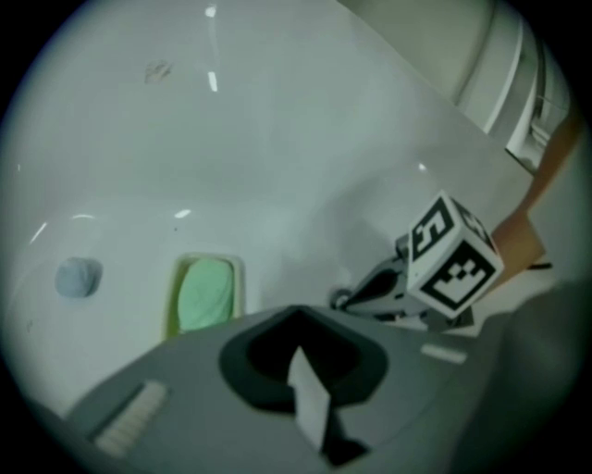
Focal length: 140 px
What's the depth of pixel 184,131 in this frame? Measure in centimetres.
Estimated at 13.2 cm.
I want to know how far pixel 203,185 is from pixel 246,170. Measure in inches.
Best guess: 2.8 in.
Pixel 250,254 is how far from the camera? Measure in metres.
0.208 m, roughly.
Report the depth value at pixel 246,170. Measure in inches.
It's about 7.9 in away.
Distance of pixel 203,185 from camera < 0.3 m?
yep
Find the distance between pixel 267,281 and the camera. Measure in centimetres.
About 19.4 cm.
